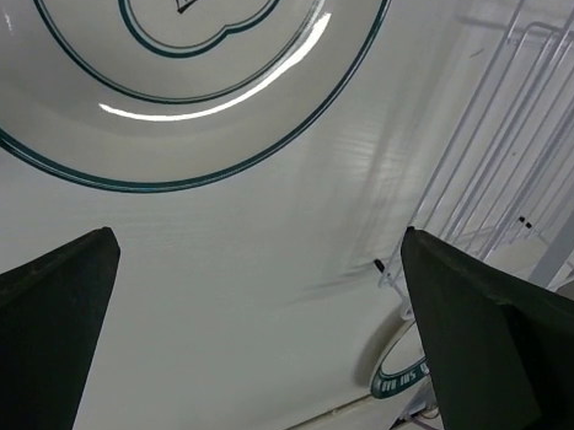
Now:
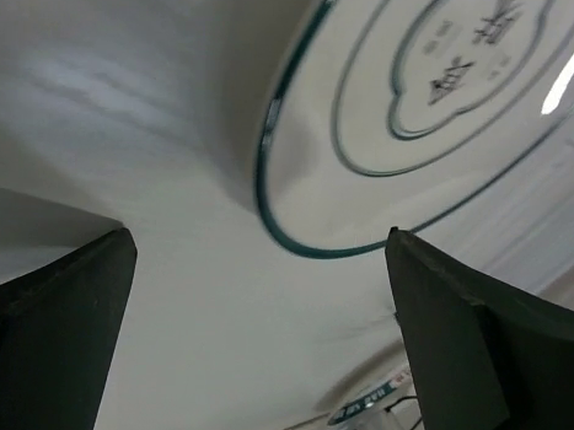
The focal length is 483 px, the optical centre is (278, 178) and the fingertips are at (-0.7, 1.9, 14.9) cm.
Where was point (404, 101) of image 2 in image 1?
[133, 0]
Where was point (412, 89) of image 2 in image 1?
out of view
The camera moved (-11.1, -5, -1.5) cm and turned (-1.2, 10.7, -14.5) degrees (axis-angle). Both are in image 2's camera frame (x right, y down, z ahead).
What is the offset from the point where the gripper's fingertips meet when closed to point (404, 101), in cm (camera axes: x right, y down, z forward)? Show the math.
Same point in image 1: (133, 0)
Lens distortion: small
Without the rotation = (133, 0) rotated by (1.2, -10.7, 14.5) degrees = (83, -69)
Shift in x = 83 − 404 = -321 px
Pixels from centre = 83 − 278 = -195 px
Depth = (focal length × move right − pixels from centre × move ahead) ÷ shift = (483 × (-11.1) − (-195) × (-1.5)) ÷ (-321) = (-5361.3 − 292.5) ÷ (-321) = -5653.8 ÷ (-321) = 17.6 cm
Right of the camera = (x − centre x) × depth ÷ focal length = (404 − 278) × 17.6 ÷ 483 = 4.6 cm
Down from the camera = (y − centre y) × depth ÷ focal length = (101 − 178) × 17.6 ÷ 483 = -2.8 cm
Offset = (right, down, depth) − fingertips = (4.6, -2.8, 17.6) − (-0.7, 1.9, 14.9) = (5.3, -4.7, 2.7) cm
Between the fingers? no
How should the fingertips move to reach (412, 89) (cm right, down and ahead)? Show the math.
Same point in image 1: out of view, so can't triangulate
Depth ≈ 16.9 cm
Right of the camera = (x − centre x) × depth ÷ focal length = (412 − 278) × 16.9 ÷ 483 = 4.7 cm
Down from the camera = (y − centre y) × depth ÷ focal length = (89 − 178) × 16.9 ÷ 483 = -3.1 cm
Offset = (right, down, depth) − fingertips = (4.7, -3.1, 16.9) − (-0.7, 1.9, 14.9) = (5.4, -5.0, 2.0) cm
Between the fingers? no
